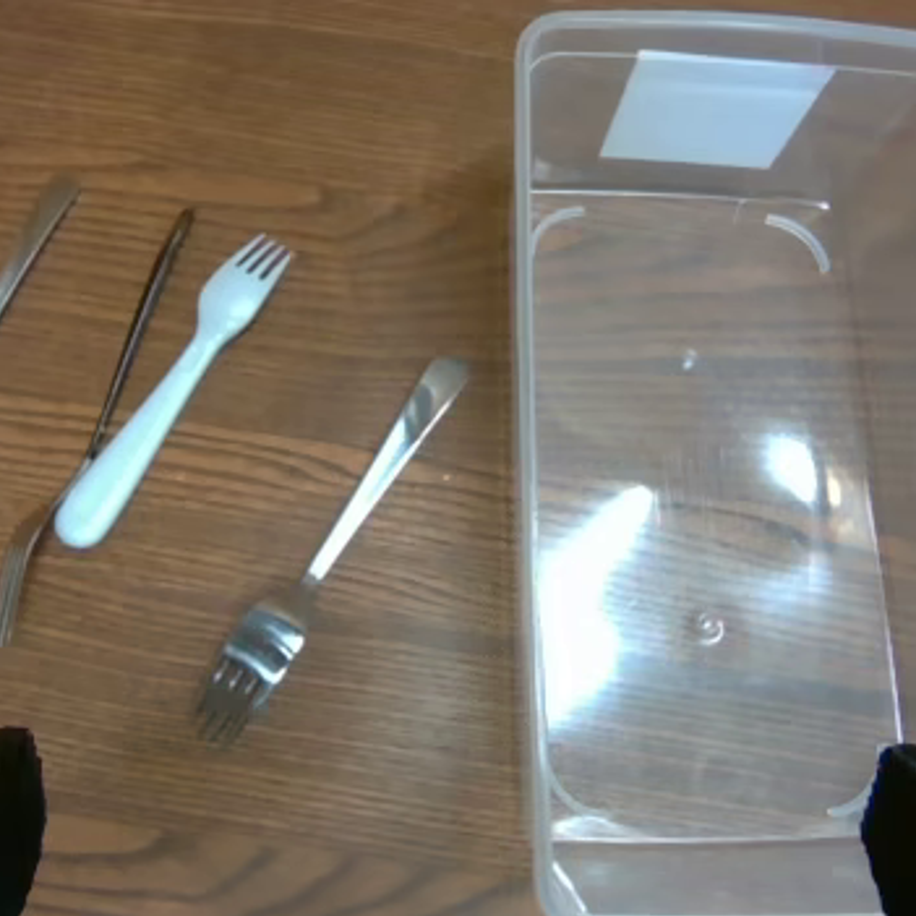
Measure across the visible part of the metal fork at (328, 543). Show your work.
Physical span: about 18.7 cm
Endpoints: (203, 738), (448, 358)
Apparent span = sqrt((448 - 203)^2 + (738 - 358)^2) = 452 px
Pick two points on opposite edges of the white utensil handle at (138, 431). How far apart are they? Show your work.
Physical span: about 10.2 cm
Endpoints: (68, 545), (198, 337)
Apparent span = sqrt((198 - 68)^2 + (545 - 337)^2) = 245 px
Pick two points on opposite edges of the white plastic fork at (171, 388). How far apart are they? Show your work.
Physical span: about 15.8 cm
Endpoints: (67, 544), (270, 240)
Apparent span = sqrt((270 - 67)^2 + (544 - 240)^2) = 366 px
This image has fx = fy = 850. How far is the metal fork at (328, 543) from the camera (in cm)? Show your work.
Distance from the camera = focal length * physical span / apparent span = 850 * 18.7 / 452 = 35.2 cm
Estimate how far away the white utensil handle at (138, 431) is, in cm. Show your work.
Distance from the camera = focal length * physical span / apparent span = 850 * 10.2 / 245 = 35.4 cm
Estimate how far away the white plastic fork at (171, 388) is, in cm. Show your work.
Distance from the camera = focal length * physical span / apparent span = 850 * 15.8 / 366 = 36.7 cm
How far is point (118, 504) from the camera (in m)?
0.346
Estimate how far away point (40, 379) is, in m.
0.361
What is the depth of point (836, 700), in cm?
35.4
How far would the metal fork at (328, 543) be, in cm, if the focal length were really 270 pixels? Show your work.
Distance from the camera = focal length * physical span / apparent span = 270 * 18.7 / 452 = 11.2 cm
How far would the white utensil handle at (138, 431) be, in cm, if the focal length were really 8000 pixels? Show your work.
Distance from the camera = focal length * physical span / apparent span = 8000 * 10.2 / 245 = 333.1 cm
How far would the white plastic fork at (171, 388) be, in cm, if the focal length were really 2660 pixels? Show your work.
Distance from the camera = focal length * physical span / apparent span = 2660 * 15.8 / 366 = 114.8 cm
